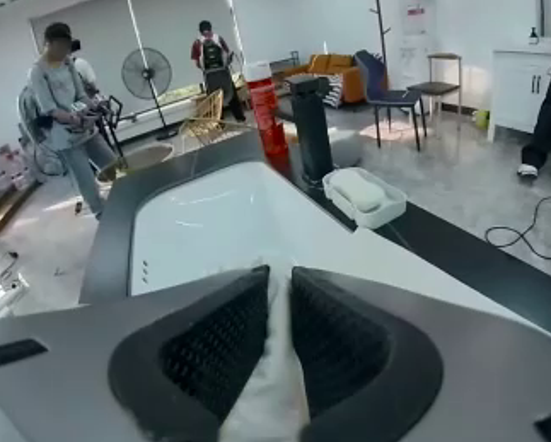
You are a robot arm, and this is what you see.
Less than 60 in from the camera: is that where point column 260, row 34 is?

No

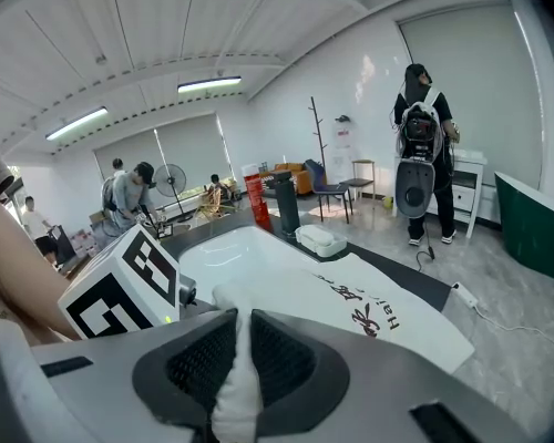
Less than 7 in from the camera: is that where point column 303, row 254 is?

No

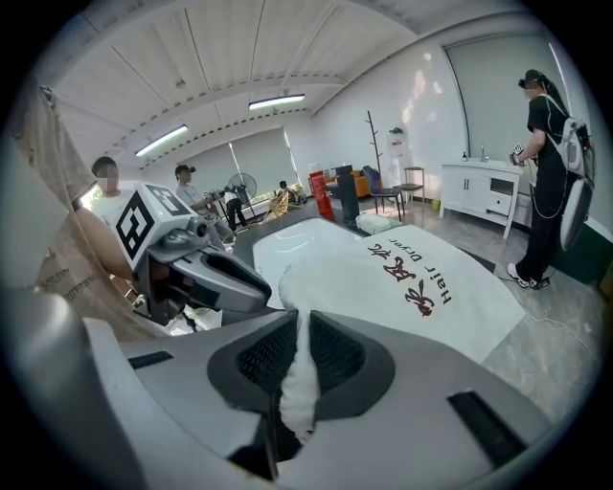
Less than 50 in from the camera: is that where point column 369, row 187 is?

No

